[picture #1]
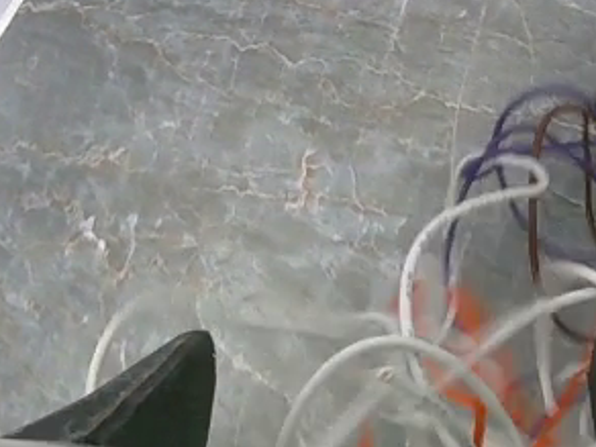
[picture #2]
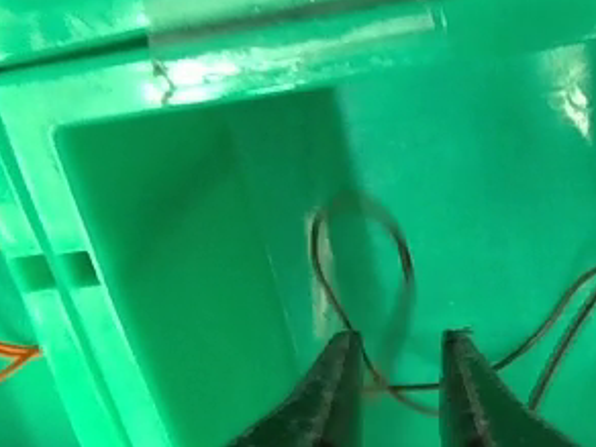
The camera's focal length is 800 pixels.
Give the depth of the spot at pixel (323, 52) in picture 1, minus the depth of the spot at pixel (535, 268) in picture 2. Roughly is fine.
0.09 metres.
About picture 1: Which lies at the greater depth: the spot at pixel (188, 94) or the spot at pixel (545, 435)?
The spot at pixel (188, 94).
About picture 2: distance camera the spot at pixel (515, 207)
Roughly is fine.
0.21 metres.
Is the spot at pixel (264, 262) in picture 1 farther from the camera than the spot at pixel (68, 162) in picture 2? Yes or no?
Yes.
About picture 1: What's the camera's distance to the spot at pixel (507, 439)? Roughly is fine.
0.23 metres.
